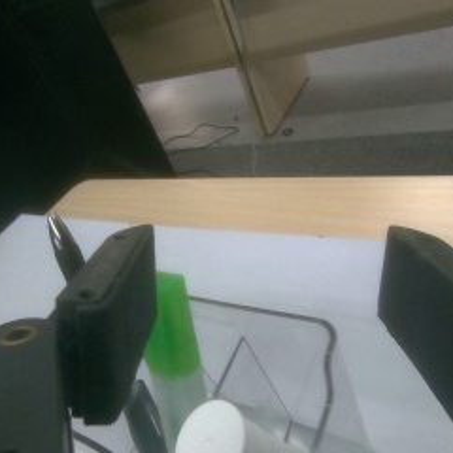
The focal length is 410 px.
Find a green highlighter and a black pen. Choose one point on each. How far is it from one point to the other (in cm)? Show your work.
Green highlighter: at (172, 355), depth ≈ 16.1 cm
Black pen: at (68, 257), depth ≈ 18.4 cm
Gap across the image ≈ 6.2 cm
Depth gap = 18.4 − 16.1 = 2.3 cm
Total distance = √(gap across the image² + depth gap²) = √(6.2² + 2.3²) = 6.6 cm
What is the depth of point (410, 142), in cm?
146.0
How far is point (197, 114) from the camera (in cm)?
218.7
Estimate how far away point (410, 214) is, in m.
0.325
